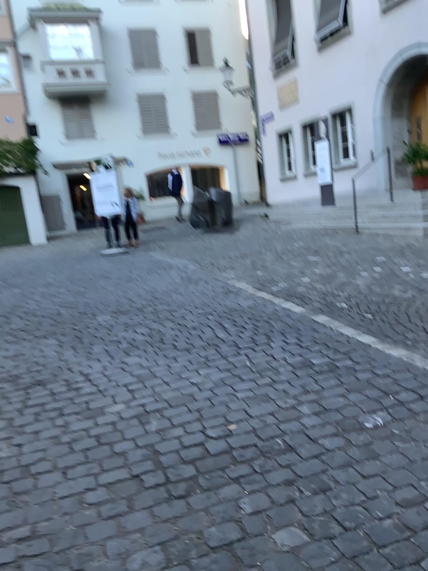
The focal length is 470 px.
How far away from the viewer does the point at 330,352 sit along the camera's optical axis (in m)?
3.47

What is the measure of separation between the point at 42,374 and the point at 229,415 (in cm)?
161

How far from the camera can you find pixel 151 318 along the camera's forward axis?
4.72 metres

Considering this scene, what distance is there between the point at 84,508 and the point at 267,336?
7.21ft

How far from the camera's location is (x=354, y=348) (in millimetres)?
3520

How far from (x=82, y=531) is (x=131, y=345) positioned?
2177 mm

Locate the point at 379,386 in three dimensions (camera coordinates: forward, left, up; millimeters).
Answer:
(2898, -1013, -651)

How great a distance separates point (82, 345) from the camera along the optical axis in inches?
162

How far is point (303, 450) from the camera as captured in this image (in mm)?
2305

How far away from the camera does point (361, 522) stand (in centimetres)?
180

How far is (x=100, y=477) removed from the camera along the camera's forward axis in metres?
2.23

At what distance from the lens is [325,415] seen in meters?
2.62

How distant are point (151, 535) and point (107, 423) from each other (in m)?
0.98

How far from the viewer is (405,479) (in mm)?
2043

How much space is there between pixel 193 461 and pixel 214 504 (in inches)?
12.9

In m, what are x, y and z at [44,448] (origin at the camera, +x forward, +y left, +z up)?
(2.53, 0.90, -0.90)

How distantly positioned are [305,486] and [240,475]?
295 mm

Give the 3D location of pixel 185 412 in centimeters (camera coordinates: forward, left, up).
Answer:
(278, 16, -78)
